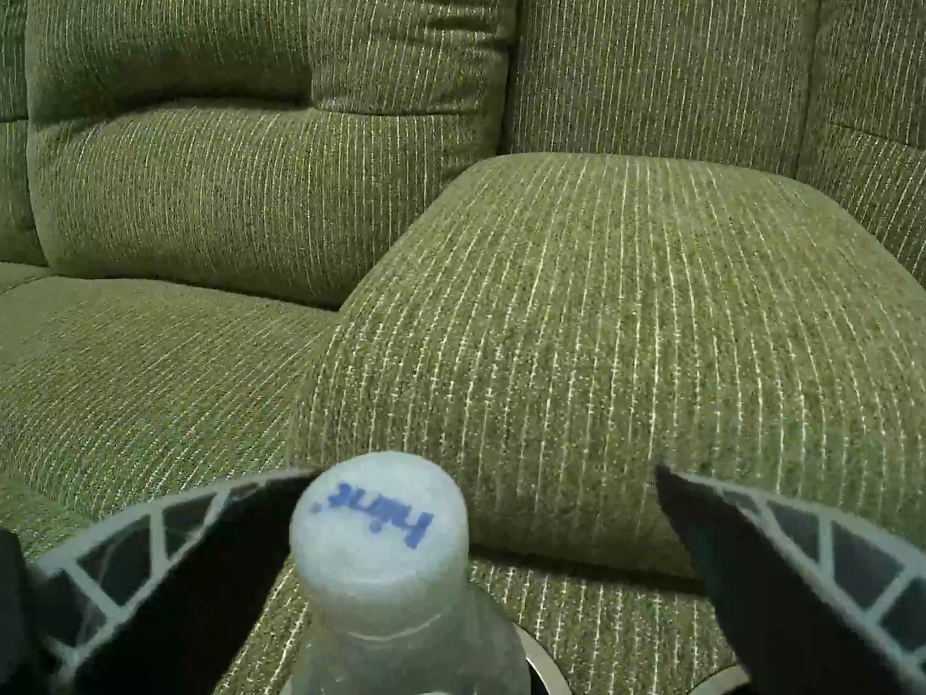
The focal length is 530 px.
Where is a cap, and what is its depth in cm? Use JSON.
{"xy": [381, 521], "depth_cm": 9.7}
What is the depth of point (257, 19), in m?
0.457
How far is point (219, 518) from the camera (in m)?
0.078
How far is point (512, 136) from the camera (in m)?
0.547
